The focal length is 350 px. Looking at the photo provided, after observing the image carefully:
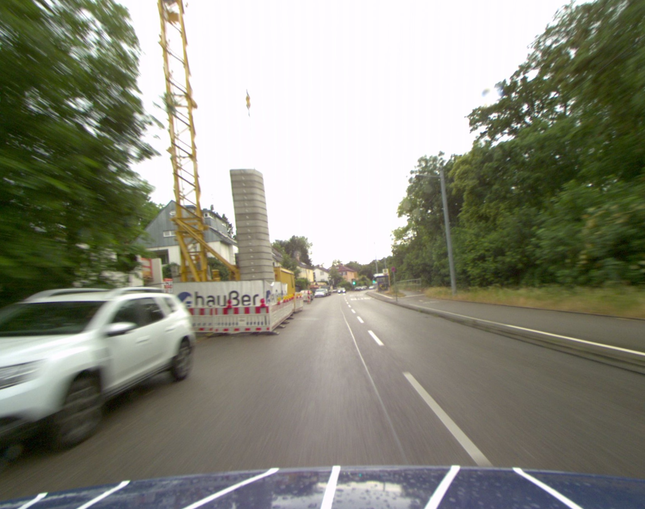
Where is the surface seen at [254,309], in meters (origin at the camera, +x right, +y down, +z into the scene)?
(-2.36, 1.96, 12.31)

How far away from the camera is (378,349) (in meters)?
8.69

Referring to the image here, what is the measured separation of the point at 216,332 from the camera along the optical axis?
1241 centimetres

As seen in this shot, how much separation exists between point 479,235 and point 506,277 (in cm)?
376

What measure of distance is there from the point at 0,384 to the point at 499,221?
24495mm

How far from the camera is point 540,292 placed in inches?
587

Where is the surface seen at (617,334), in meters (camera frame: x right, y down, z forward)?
(6.63, 1.80, 7.46)

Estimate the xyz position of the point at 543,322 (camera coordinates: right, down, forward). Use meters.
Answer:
(6.72, 2.05, 10.22)

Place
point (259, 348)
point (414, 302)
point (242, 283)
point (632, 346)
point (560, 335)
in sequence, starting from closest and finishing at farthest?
point (632, 346) → point (560, 335) → point (259, 348) → point (242, 283) → point (414, 302)

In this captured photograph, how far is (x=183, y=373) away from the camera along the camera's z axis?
6348mm

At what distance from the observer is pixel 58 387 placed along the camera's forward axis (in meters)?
3.44

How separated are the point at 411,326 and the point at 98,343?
1074cm

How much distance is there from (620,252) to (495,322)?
466 centimetres

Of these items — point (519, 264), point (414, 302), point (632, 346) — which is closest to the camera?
point (632, 346)

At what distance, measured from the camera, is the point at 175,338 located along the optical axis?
19.9ft

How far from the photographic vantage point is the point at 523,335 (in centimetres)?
868

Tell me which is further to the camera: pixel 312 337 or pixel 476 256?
pixel 476 256

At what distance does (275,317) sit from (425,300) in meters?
14.8

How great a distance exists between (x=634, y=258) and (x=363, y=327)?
897 centimetres

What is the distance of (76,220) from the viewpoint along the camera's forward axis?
23.4 ft

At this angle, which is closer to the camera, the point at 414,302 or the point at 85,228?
the point at 85,228

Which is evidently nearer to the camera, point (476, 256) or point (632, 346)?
point (632, 346)

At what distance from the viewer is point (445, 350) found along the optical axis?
27.0ft
